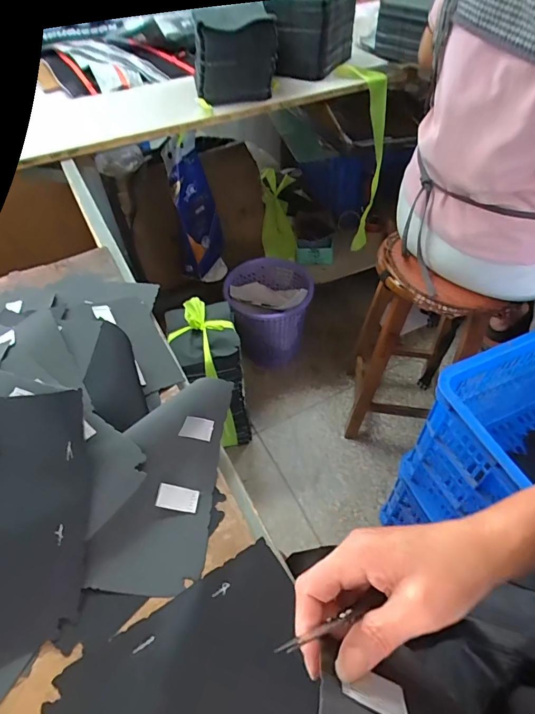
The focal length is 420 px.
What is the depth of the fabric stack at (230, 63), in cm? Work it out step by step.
Edges: (256, 21), (256, 101)
Physical size ≈ 21.0 cm
Size in the image = 101 - 21 = 80 px
Distance = focal length * physical size / size in the image = 420 * 21.0 / 80 = 110.2 cm
